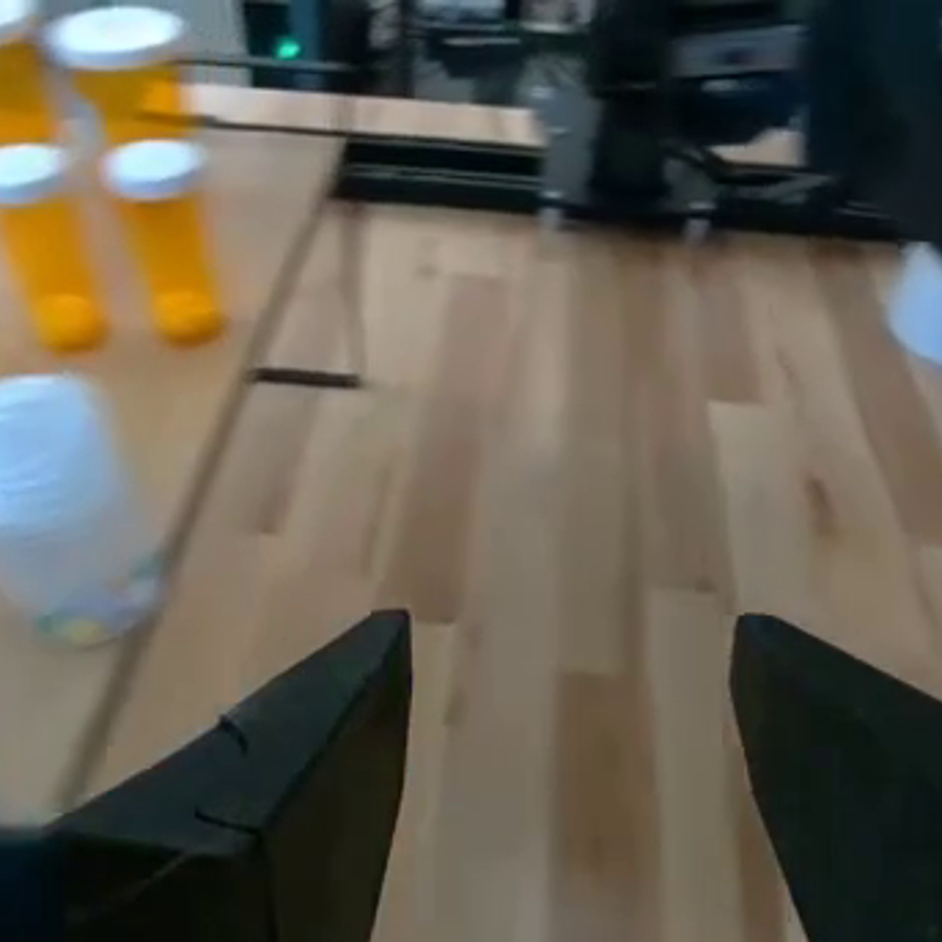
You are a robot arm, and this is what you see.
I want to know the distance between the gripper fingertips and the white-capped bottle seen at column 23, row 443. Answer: 13.9 centimetres
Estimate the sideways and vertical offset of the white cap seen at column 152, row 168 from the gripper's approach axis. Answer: 11.7 centimetres to the left; 5.9 centimetres up
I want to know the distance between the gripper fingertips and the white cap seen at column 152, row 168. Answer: 22.6 centimetres
